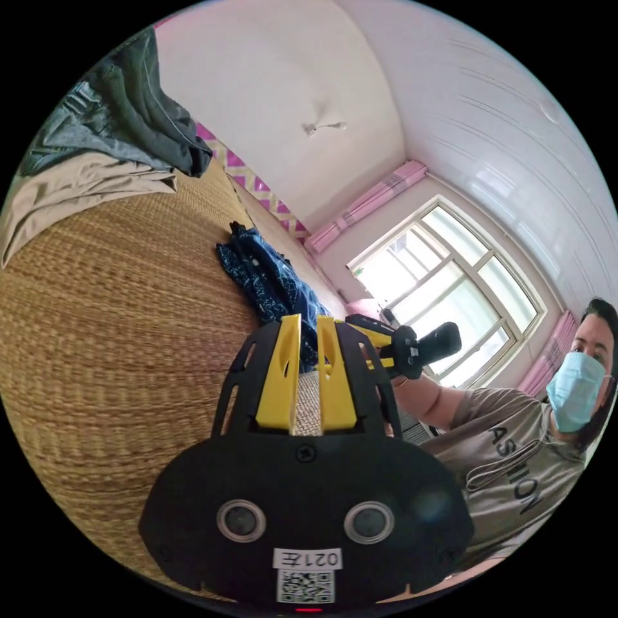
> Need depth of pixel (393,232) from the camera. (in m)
Maybe 2.082 metres.
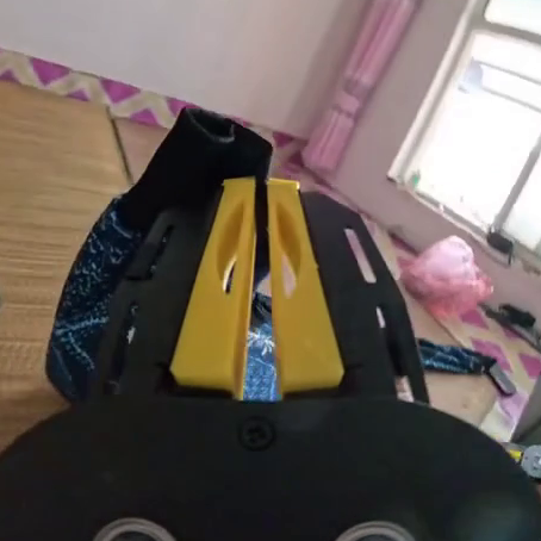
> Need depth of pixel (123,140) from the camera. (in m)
Maybe 1.267 metres.
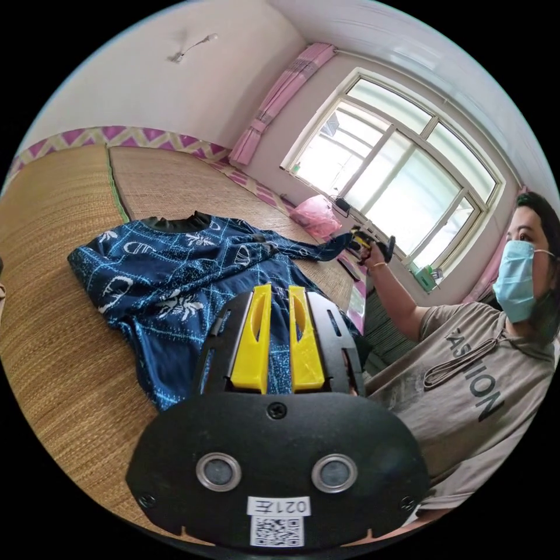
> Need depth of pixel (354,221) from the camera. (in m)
Maybe 1.370 metres.
